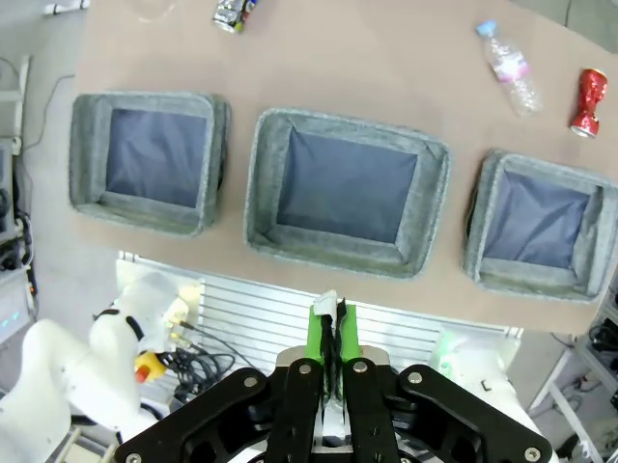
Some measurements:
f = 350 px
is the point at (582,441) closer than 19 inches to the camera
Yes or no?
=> No.
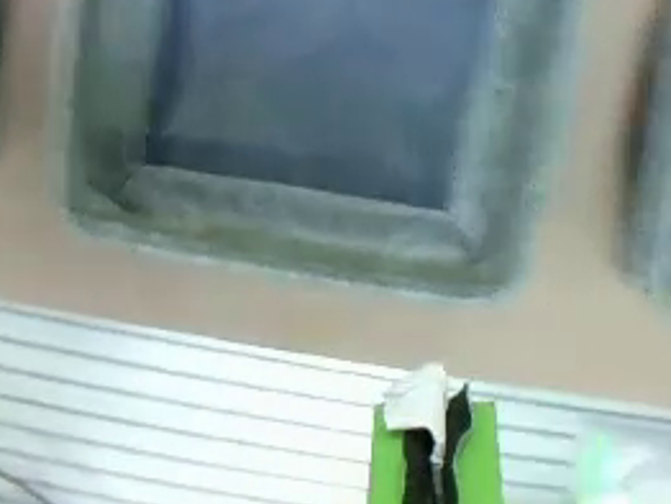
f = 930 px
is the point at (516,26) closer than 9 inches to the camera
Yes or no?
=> No.
